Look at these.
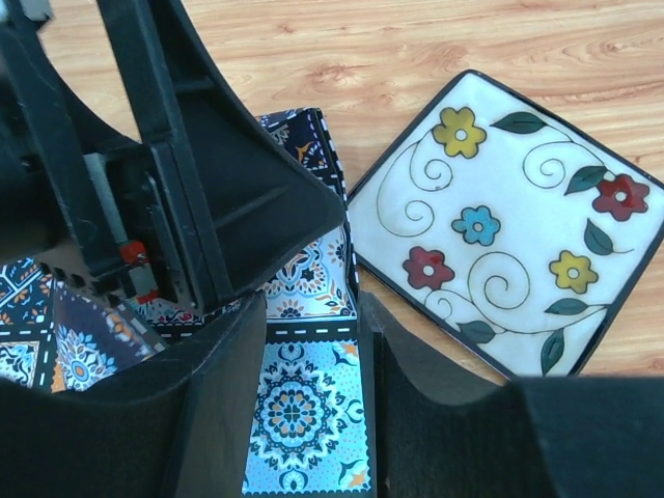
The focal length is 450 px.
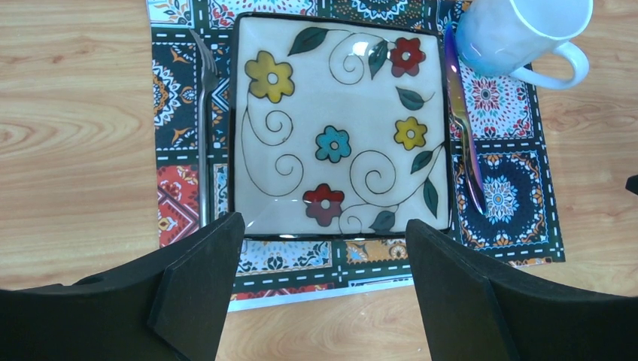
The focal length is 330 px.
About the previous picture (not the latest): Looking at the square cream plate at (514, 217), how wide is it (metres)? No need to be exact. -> About 0.21m.
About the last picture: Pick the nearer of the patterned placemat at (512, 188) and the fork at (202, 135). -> The fork.
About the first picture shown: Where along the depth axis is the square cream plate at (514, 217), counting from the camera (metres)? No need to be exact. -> About 0.36m.
